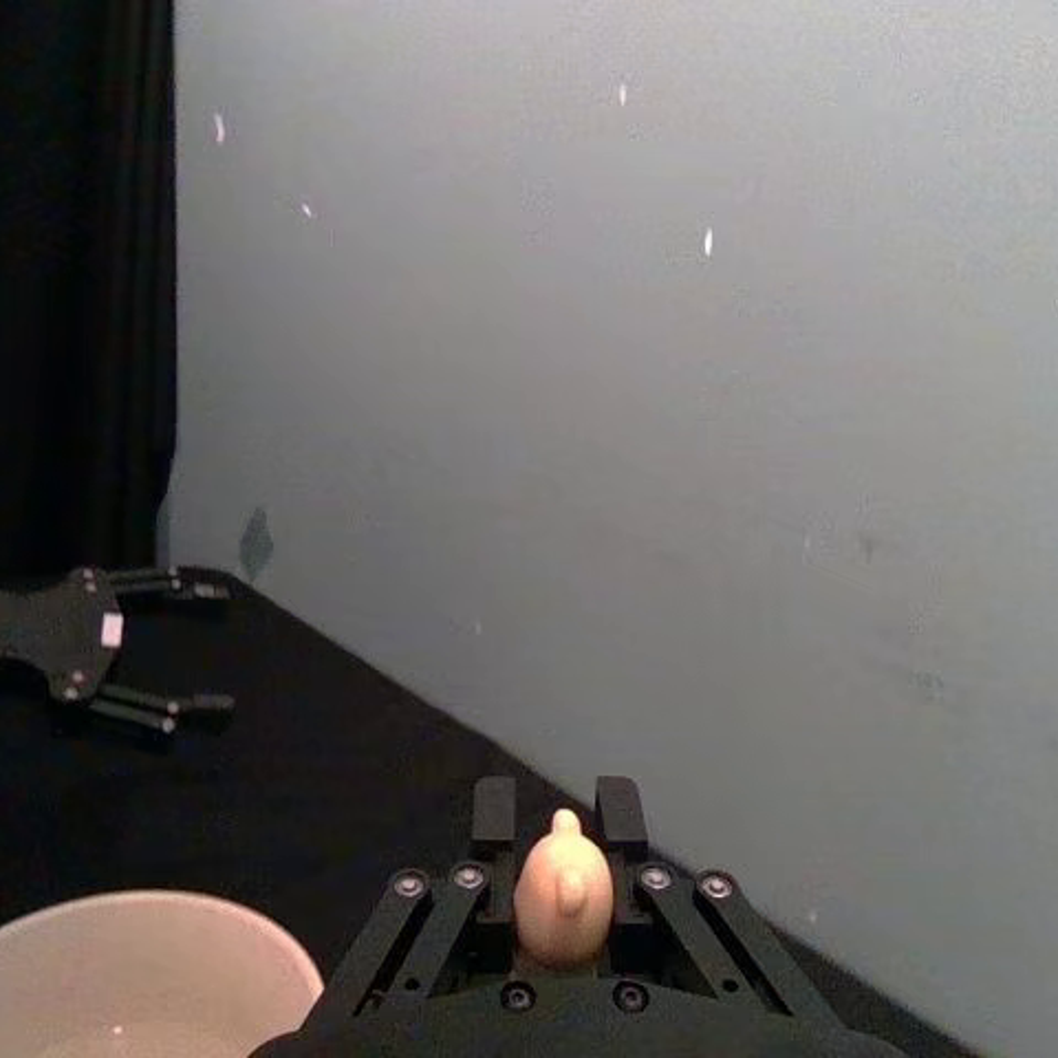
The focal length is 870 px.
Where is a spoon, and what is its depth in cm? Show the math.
Position in the image: (560, 882)
Edges: (514, 889), (613, 889)
Size in pixels = 613 - 514 = 99 px
Actual size ≈ 1.5 cm
Distance from the camera = focal length · actual size / size in pixels = 870 · 1.5 / 99 = 13.2 cm
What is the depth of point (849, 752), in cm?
44.6
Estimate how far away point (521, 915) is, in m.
0.134
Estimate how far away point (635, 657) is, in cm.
54.2
